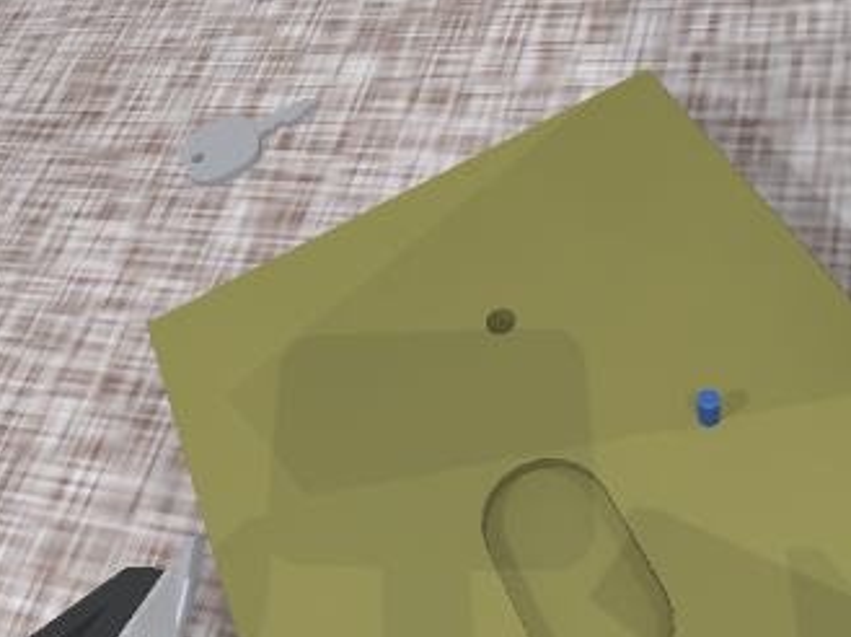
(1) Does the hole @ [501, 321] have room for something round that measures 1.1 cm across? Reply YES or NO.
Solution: NO
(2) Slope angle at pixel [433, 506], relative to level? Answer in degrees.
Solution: 0
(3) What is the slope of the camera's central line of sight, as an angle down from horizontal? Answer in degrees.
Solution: 52
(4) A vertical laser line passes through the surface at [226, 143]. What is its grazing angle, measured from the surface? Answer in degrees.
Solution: 90
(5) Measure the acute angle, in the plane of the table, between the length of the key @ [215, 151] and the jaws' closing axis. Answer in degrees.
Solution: 26
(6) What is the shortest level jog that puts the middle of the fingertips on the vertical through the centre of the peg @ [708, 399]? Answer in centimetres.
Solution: 5.9
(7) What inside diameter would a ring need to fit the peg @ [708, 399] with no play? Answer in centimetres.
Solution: 0.4
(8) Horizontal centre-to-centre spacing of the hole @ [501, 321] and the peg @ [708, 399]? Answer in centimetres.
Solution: 4.8
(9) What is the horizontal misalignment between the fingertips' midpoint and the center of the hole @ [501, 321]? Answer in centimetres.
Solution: 8.3
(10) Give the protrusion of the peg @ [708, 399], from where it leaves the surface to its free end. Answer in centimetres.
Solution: 0.7
